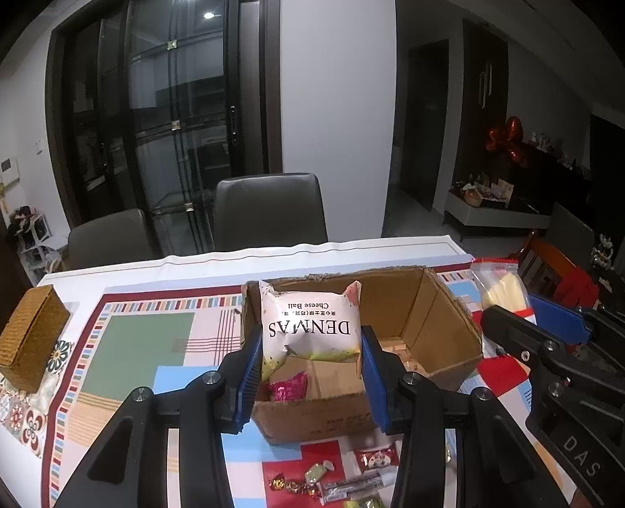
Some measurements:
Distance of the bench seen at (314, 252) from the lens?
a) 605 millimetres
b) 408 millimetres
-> a)
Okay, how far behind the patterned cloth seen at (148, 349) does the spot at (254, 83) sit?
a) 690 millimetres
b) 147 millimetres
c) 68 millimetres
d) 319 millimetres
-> a)
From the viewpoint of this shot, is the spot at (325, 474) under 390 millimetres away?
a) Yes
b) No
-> a)
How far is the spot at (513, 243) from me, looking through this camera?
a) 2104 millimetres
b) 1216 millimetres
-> a)
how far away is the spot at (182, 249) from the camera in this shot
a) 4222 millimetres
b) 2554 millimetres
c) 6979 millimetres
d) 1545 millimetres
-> d)
